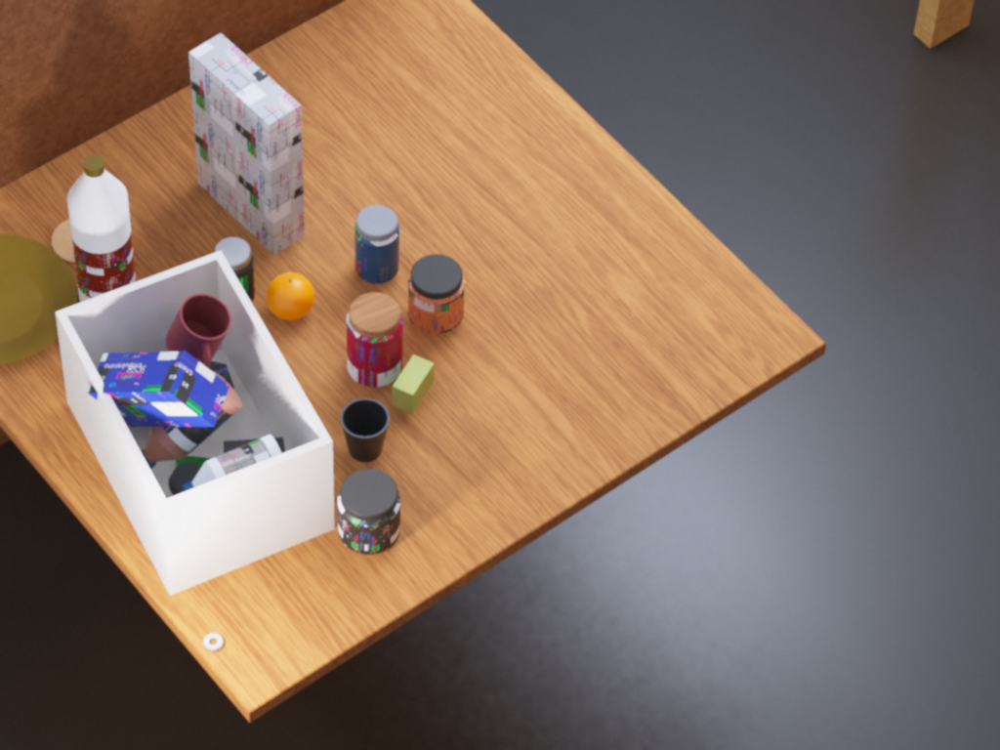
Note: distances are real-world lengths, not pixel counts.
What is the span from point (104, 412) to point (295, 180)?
53.6 centimetres

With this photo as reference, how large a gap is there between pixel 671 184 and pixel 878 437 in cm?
65.7

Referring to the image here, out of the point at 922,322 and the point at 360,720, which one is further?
the point at 922,322

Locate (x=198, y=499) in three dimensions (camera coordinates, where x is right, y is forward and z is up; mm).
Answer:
(-417, 4515, -172)

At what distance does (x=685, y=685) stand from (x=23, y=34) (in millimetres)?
1509

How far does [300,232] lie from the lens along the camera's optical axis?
5.051 metres

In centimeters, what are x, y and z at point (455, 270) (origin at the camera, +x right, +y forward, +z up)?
(-6.7, 490.6, 15.8)

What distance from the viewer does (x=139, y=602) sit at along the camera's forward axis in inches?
212.92

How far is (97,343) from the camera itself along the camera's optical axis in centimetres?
476.7

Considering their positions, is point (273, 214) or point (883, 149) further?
point (883, 149)

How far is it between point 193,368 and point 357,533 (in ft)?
1.135

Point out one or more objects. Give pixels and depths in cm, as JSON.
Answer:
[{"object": "bottle", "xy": [100, 231], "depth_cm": 479.4}, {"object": "jar", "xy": [374, 340], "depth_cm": 479.9}]

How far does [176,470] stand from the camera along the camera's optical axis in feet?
15.150

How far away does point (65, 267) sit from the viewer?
498.9 cm

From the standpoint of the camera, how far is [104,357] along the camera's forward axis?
4.641 meters

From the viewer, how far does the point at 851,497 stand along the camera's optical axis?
557.5 centimetres

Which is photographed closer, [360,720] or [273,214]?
[273,214]

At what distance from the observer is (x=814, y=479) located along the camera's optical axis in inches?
220.25
